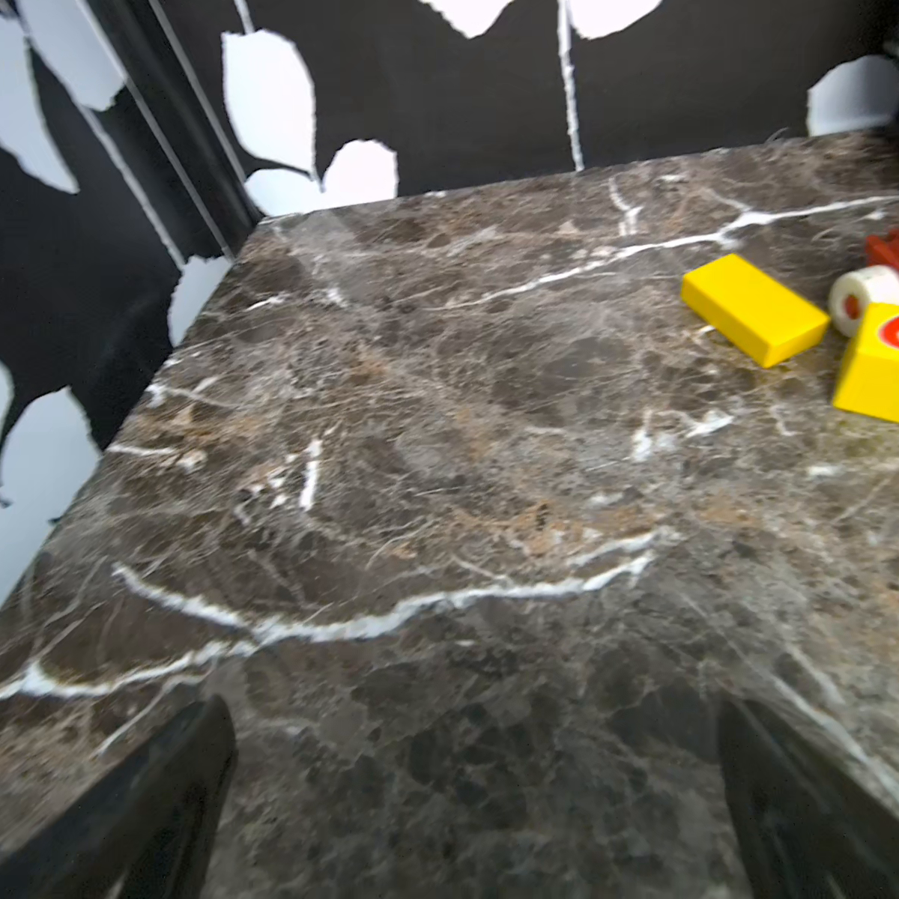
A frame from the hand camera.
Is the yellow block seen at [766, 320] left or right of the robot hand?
Right for the yellow block seen at [766, 320].
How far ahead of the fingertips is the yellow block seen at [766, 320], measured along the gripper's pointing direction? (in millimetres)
About 155 millimetres along the axis.
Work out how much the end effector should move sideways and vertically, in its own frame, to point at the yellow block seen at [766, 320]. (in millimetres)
Move 128 millimetres right and 31 millimetres up.
